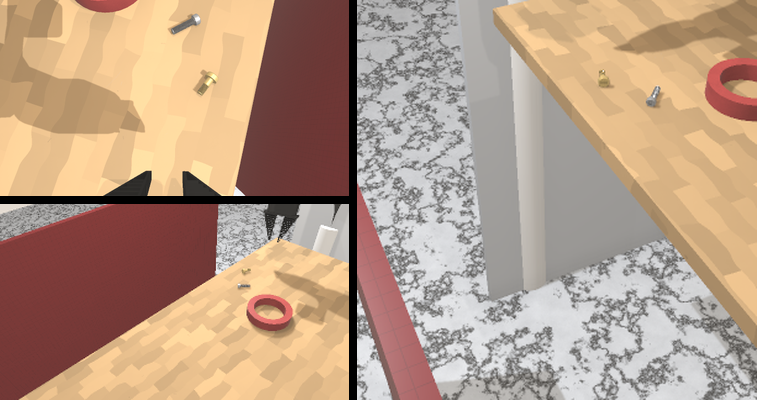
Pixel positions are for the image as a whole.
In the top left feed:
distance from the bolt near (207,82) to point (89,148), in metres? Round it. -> 0.15 m or so.
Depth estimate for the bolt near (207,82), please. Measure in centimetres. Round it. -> 23 cm or so.
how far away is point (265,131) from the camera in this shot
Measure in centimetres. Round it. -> About 89 cm.
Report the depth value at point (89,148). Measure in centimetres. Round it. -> The depth is 23 cm.
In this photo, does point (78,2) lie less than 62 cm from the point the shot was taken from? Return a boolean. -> True
